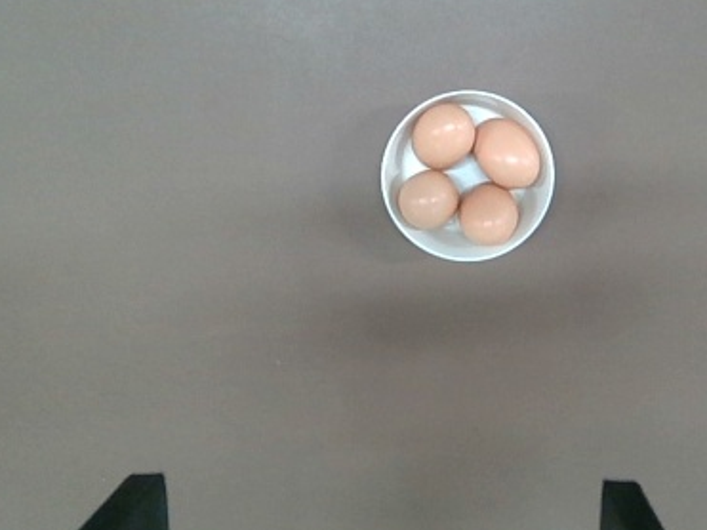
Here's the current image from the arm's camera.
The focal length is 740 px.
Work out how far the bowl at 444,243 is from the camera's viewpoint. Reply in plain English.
It's 52.5cm away.
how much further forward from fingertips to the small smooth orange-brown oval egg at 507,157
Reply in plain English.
Roughly 35.1cm ahead of the tips.
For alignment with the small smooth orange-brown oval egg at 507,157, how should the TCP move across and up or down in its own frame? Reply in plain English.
Translate 6.1cm right and 6.7cm up.
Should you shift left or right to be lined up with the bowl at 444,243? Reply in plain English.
Right, I think.
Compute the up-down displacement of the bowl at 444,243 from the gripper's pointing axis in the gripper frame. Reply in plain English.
Target offset 0.6cm up.
